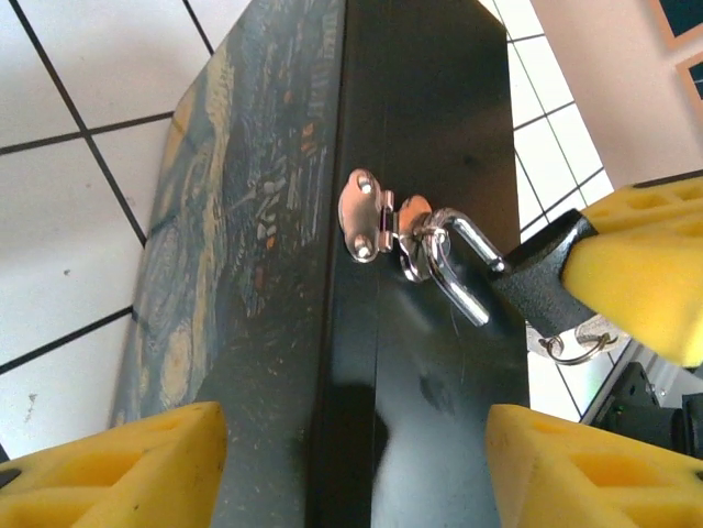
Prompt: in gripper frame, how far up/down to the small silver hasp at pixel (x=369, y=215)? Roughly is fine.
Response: up 0.04 m

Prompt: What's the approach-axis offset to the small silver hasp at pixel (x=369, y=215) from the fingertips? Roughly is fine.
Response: around 0.03 m

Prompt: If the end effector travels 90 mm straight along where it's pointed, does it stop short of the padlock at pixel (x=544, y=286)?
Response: no

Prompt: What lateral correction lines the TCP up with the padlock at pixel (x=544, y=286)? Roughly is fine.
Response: right 0.06 m

